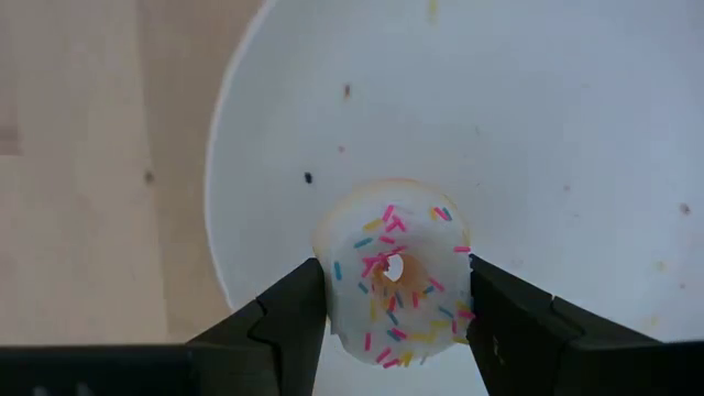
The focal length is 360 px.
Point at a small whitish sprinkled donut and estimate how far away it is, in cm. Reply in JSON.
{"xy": [392, 234], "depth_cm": 8.6}
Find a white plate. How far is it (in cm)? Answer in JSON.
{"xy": [524, 103], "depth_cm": 11.5}
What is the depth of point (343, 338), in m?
0.09
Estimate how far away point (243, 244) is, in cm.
11.4
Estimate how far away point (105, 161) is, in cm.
12.6
